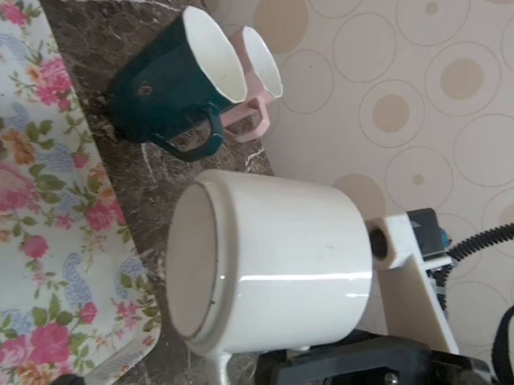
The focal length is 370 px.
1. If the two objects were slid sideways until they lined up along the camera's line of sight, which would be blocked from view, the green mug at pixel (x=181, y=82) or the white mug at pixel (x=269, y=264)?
the green mug
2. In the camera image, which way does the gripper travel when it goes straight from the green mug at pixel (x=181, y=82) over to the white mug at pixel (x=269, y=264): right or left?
right
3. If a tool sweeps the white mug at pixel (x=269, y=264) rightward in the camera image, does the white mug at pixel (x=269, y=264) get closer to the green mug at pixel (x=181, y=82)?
no
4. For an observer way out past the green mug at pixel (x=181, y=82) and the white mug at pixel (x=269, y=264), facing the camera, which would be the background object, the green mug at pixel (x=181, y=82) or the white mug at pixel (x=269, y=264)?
the white mug
